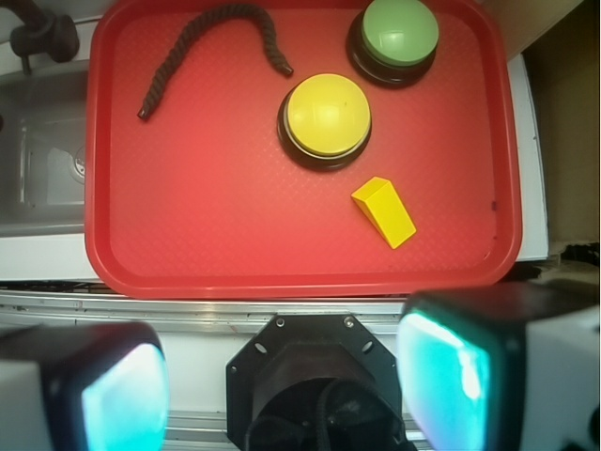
Q: Depth estimate for the yellow wedge, please. Answer in a sentence. If it isn't there, say "missing".
A: Seen from the camera, the yellow wedge lies at a depth of 27.8 cm.
Q: Where in the image do you see a yellow button, and how far from the camera (in cm)? If it isn't there, say "missing".
A: (328, 117), 25.9 cm
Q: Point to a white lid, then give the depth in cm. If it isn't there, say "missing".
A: missing
